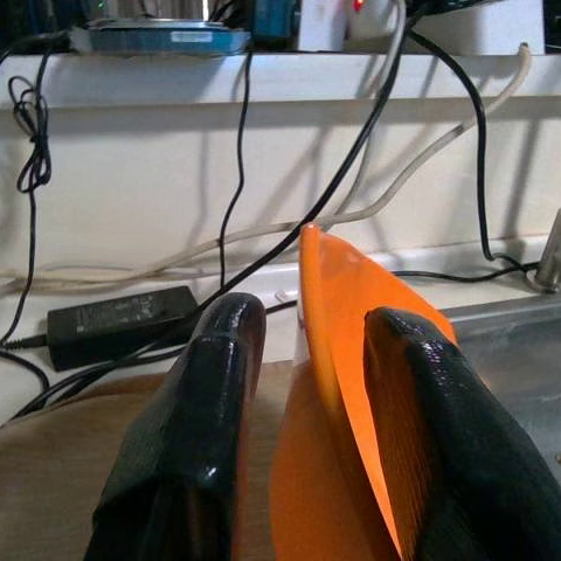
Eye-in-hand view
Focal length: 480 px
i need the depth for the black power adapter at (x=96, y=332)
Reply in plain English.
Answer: The z-distance from the camera to the black power adapter at (x=96, y=332) is 410 mm.
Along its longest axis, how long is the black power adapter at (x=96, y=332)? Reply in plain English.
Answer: Measured end to end, the black power adapter at (x=96, y=332) is approximately 122 mm.
